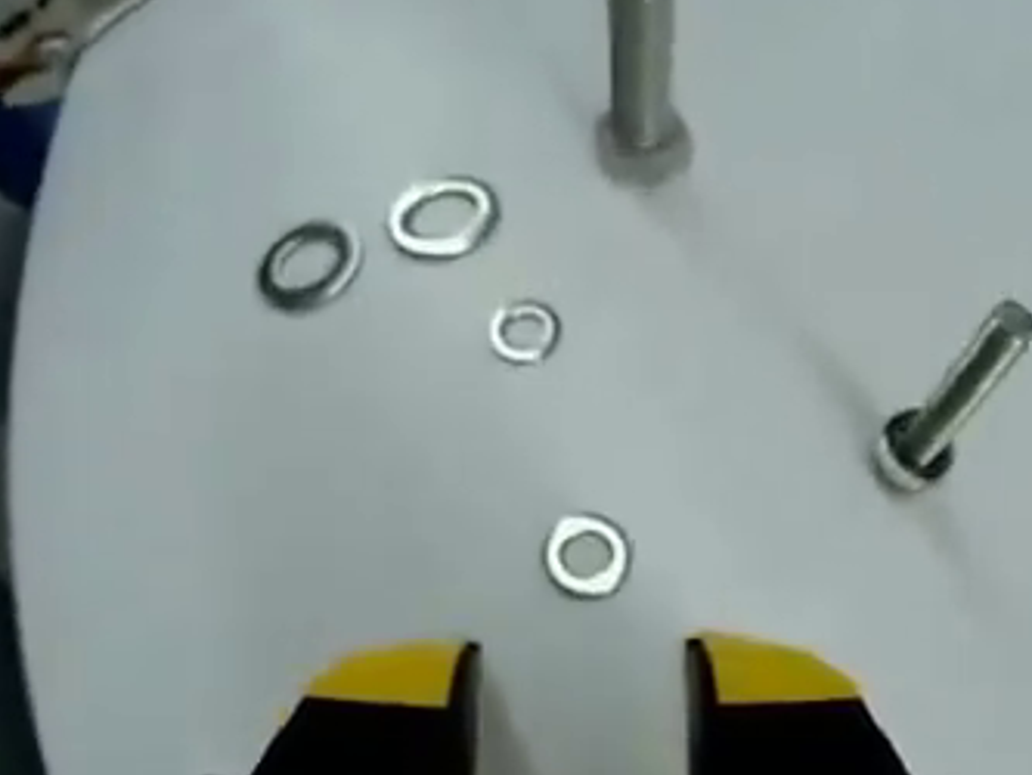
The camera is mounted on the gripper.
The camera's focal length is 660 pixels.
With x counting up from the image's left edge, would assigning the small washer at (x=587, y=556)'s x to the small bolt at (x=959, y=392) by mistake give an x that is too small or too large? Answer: too small
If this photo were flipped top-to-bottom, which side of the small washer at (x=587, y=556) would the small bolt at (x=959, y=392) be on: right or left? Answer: right
